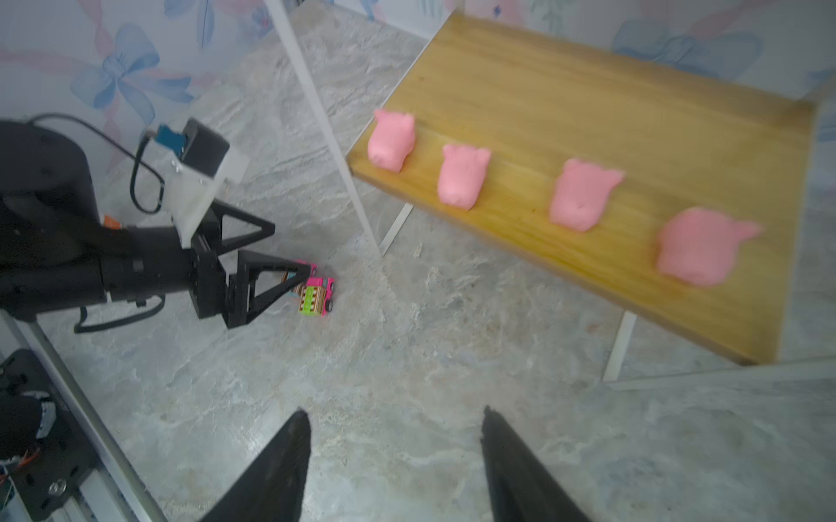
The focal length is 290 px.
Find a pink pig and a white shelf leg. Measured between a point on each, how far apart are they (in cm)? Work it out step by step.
Pink pig: pixel (701, 238), depth ~ 15.9 cm
White shelf leg: pixel (283, 26), depth ~ 14.3 cm
Difference in the image plane ~ 24.0 cm
Depth difference = 15.9 - 14.3 = 1.6 cm
Straight-line distance = sqrt(difference in the image plane**2 + depth difference**2) = sqrt(24.0**2 + 1.6**2) = 24.1 cm
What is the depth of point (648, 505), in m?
0.265
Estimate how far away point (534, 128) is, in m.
0.229
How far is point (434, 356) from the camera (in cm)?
33.2
